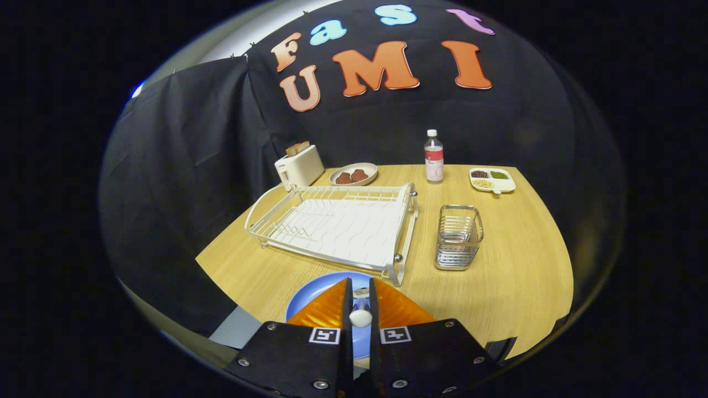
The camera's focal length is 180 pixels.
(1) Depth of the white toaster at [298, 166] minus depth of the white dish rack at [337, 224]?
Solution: 7.6 inches
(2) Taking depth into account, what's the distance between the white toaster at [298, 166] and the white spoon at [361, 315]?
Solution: 25.9 inches
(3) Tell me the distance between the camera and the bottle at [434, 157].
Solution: 18.8 inches
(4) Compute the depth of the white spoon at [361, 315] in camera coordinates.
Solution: 3.4 inches
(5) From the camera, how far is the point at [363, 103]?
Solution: 25.9 inches
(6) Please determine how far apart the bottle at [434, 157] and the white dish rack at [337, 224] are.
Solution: 13.7 inches
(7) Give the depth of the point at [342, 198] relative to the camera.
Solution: 21.8 inches
